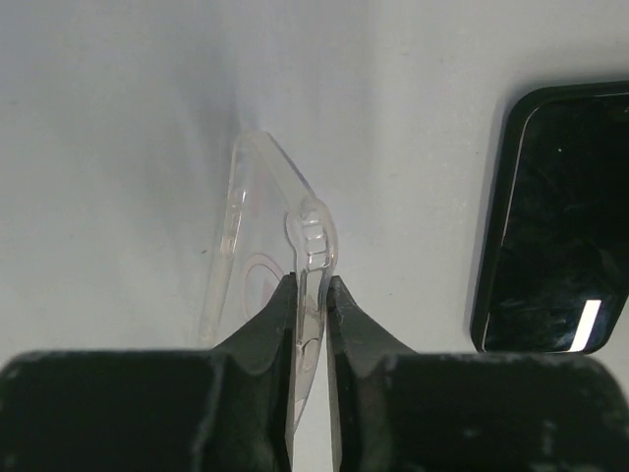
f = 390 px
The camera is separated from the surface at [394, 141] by 16.9 cm.
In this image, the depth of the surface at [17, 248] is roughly 19.4 cm.
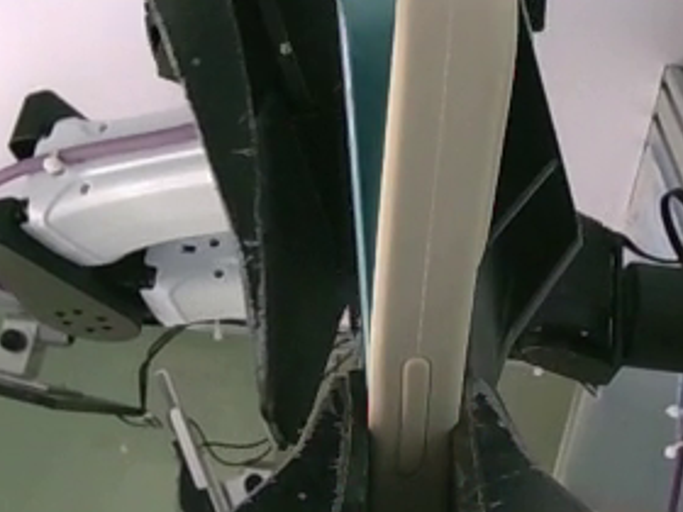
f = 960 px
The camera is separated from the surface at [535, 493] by 9.3 cm.
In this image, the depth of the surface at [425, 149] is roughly 9.5 cm.
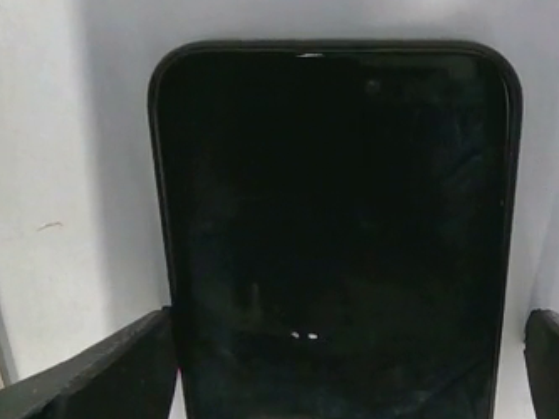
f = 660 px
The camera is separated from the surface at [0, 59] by 14.2 cm.
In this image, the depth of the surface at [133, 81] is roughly 13.9 cm.
